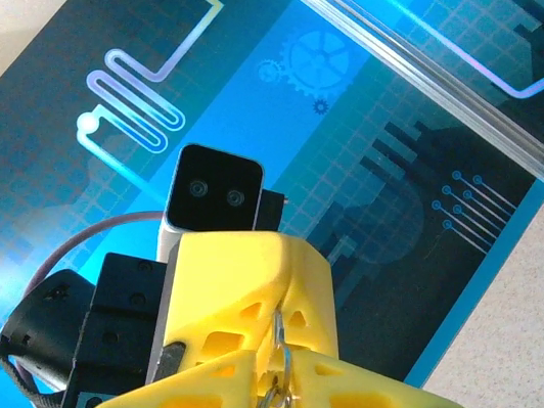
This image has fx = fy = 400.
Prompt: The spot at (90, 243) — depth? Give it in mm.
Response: Maybe 726 mm.

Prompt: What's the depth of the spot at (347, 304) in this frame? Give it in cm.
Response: Somewhere near 74.7 cm.

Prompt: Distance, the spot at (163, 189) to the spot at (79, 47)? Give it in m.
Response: It's about 0.319 m.

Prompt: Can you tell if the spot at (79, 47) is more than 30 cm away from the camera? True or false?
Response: True

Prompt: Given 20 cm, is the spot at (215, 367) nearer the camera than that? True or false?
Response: True

